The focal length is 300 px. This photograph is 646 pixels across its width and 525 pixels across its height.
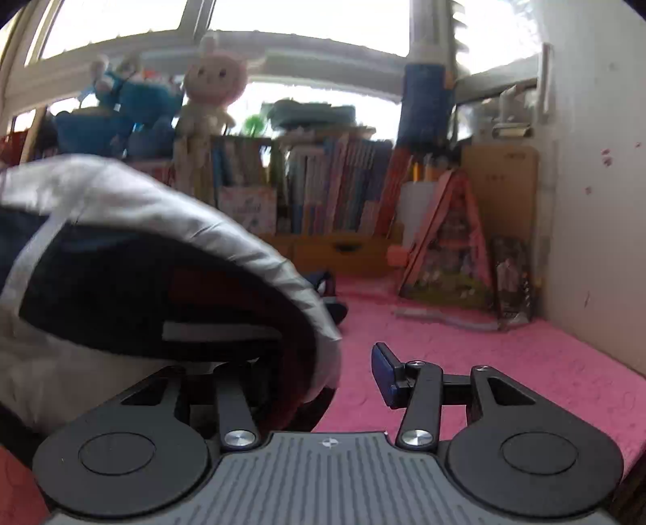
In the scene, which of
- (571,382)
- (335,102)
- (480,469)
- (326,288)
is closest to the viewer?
(480,469)

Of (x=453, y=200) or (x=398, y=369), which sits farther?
(x=453, y=200)

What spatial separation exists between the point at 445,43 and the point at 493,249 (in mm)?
708

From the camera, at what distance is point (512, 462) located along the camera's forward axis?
0.144ft

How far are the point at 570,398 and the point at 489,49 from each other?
2.810 ft

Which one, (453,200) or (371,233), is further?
(371,233)

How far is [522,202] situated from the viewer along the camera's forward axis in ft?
1.636

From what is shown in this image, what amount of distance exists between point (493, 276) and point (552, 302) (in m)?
0.135

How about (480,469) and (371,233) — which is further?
(371,233)

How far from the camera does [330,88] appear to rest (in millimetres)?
721

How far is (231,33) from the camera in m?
0.565

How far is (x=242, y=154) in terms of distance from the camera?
0.594 m

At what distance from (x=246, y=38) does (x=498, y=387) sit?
33.92 inches

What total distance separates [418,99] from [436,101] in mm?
43

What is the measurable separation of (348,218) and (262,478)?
25.07 inches

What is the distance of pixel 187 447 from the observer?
50 millimetres

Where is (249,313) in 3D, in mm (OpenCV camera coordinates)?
(-26, 11, 95)

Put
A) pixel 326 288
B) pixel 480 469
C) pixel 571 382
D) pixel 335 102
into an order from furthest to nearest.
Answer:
pixel 335 102 → pixel 326 288 → pixel 571 382 → pixel 480 469

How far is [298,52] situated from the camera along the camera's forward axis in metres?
0.638

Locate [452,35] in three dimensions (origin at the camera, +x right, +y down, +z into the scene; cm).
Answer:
(38.3, -76.3, 67.5)

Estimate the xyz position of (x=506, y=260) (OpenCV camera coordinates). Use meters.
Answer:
(0.316, -0.032, 0.487)

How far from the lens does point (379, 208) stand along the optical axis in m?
0.667

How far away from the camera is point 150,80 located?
440 millimetres
